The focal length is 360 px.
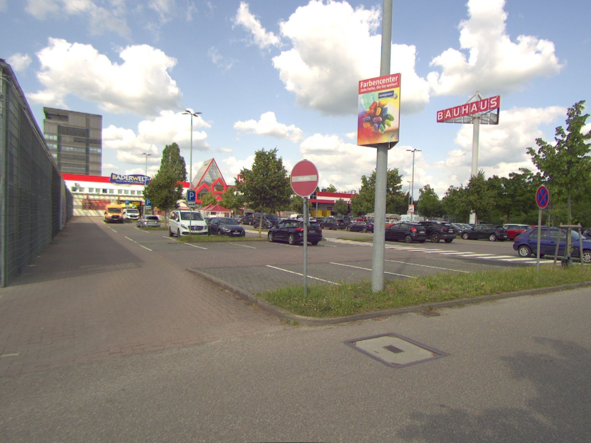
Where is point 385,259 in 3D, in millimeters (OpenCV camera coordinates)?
(3332, 1337, 13434)

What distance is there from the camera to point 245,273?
9.34m

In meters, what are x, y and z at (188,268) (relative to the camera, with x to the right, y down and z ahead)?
(-2.95, 1.25, 9.95)

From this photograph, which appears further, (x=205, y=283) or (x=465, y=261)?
(x=465, y=261)

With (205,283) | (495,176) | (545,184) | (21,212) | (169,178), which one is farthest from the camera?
(495,176)

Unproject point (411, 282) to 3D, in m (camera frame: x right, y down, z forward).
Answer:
(2.43, 1.22, 7.64)

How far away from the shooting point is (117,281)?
25.3ft

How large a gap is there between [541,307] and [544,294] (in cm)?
149

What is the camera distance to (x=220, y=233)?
2412 centimetres

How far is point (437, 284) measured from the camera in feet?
25.0

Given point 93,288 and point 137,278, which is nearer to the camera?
point 93,288

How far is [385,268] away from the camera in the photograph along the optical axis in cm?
1089

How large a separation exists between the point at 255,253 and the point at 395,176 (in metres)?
19.1

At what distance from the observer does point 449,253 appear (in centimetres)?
1647

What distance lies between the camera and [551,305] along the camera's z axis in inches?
259

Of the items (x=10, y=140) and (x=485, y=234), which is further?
(x=485, y=234)

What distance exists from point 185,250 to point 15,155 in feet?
23.6

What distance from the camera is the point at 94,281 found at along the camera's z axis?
7.79 meters

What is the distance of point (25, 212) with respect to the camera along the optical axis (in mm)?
10764

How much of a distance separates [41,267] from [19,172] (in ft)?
8.01

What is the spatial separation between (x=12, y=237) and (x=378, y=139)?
338 inches

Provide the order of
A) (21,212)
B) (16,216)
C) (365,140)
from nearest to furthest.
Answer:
(365,140)
(16,216)
(21,212)

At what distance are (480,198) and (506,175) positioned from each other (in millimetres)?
6755
